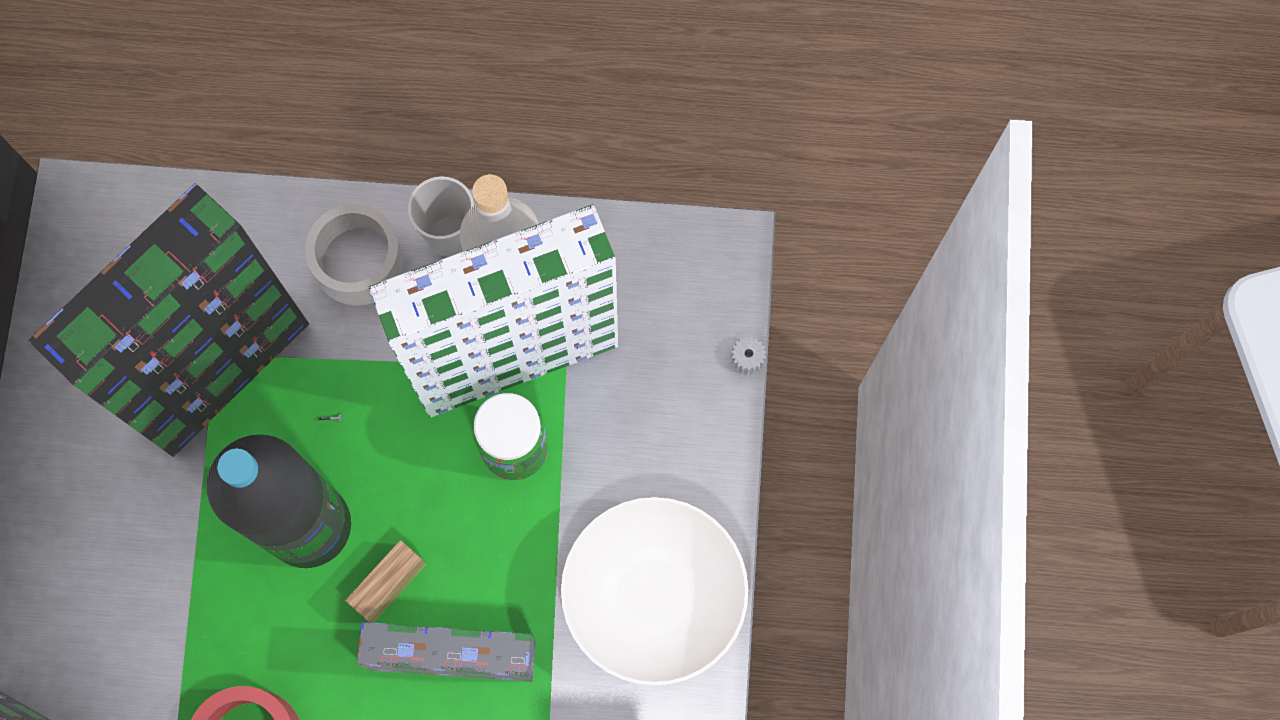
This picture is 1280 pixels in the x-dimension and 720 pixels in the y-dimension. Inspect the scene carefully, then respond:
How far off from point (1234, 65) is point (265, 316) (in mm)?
1742

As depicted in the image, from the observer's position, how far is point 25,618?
162.6cm

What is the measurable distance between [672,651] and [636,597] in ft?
0.215

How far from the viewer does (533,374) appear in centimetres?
167.3

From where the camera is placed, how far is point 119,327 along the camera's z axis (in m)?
1.380

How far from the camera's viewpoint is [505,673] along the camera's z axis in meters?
1.525

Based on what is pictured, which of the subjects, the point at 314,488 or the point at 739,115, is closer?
the point at 314,488

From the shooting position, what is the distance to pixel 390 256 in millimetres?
1674

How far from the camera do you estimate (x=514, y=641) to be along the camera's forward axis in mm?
1533

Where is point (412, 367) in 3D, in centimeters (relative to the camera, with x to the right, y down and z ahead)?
(-20.8, 0.7, 148.8)

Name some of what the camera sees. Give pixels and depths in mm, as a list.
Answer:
- bowl (654,591): 1632 mm
- gear (745,361): 1675 mm

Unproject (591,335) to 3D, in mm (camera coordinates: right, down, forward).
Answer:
(-48, -24, 1617)

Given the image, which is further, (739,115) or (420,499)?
(739,115)

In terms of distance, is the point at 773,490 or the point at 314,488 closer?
the point at 314,488

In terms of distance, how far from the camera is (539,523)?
1.651 metres

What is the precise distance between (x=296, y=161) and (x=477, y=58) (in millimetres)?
334

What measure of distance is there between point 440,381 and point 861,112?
1.249m

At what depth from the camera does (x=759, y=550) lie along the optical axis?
242.8 cm
